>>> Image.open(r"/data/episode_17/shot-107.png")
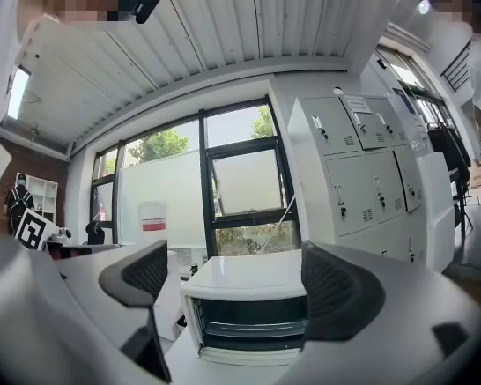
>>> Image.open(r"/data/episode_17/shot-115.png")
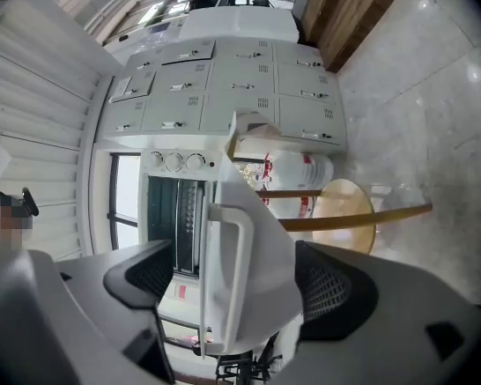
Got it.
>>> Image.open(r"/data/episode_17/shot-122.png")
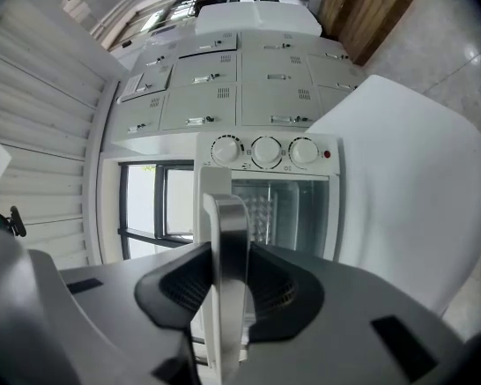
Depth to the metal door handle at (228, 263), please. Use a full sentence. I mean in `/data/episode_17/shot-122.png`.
The camera is separated from the metal door handle at (228, 263) by 9 cm.
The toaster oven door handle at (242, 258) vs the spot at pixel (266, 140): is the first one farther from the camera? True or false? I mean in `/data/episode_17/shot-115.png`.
false
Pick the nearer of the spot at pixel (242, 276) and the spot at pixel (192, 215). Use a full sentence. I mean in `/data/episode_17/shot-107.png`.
Looking at the spot at pixel (242, 276) and the spot at pixel (192, 215), the camera sits closer to the spot at pixel (242, 276).
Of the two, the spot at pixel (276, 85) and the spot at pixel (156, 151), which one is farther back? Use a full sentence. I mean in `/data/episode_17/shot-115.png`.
Out of the spot at pixel (276, 85) and the spot at pixel (156, 151), the one further from the camera is the spot at pixel (276, 85).
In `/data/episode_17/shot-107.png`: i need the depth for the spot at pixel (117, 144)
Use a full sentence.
The spot at pixel (117, 144) lies at roughly 186 cm from the camera.
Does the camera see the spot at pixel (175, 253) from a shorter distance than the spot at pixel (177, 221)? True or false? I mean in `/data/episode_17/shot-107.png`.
true
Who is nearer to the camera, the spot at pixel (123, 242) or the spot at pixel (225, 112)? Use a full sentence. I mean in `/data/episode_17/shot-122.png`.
Of the spot at pixel (123, 242) and the spot at pixel (225, 112), nearest the camera position is the spot at pixel (225, 112).
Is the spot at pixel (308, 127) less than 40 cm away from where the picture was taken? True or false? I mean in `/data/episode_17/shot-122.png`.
false
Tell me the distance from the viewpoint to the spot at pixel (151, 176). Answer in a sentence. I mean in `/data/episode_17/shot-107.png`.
The distance between the camera and the spot at pixel (151, 176) comes out to 169 cm.
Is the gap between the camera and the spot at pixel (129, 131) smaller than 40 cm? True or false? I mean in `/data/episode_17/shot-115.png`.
false
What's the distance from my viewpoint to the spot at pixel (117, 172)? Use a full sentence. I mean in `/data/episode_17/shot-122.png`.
Looking through the camera, the spot at pixel (117, 172) is about 135 cm away.
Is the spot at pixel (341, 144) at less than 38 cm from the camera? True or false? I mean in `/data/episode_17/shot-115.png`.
false
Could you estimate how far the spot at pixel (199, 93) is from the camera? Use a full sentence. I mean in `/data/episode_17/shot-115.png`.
The distance between the lens and the spot at pixel (199, 93) is 69 cm.
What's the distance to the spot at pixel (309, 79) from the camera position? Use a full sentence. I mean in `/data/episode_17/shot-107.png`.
The spot at pixel (309, 79) appears at a camera distance of 123 cm.
